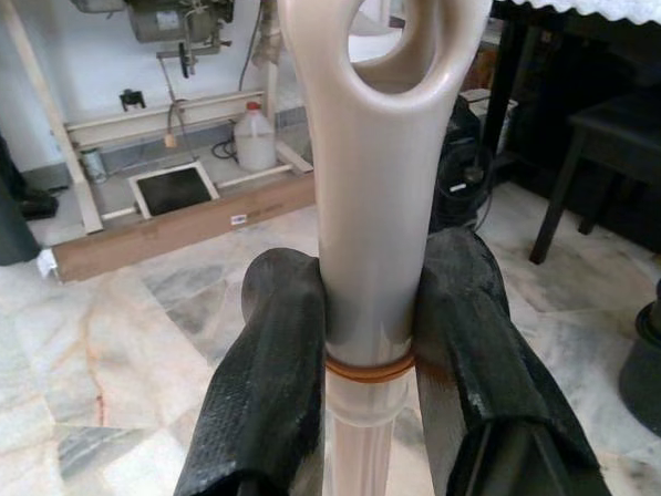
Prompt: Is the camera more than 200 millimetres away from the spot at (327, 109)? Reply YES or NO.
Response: NO

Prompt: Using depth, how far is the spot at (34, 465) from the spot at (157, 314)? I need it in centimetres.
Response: My estimate is 40.2 centimetres.

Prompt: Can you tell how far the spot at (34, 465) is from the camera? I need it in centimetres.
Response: Depth: 87.1 centimetres.

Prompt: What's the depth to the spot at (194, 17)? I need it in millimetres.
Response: That's 1382 millimetres.

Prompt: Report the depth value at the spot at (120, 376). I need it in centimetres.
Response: It's roughly 102.1 centimetres from the lens.

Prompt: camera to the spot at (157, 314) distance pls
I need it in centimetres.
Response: I'd say 116.6 centimetres.

